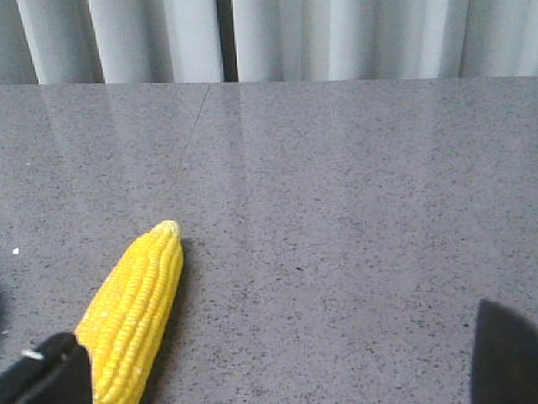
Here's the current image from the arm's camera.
> From the camera's view, if the gripper moved a little leftward, would the space between it and the corn get larger or smaller?
A: larger
B: smaller
B: smaller
> If the corn gets towed away from the middle of the image, which side goes last, left or right?
A: right
B: left
A: right
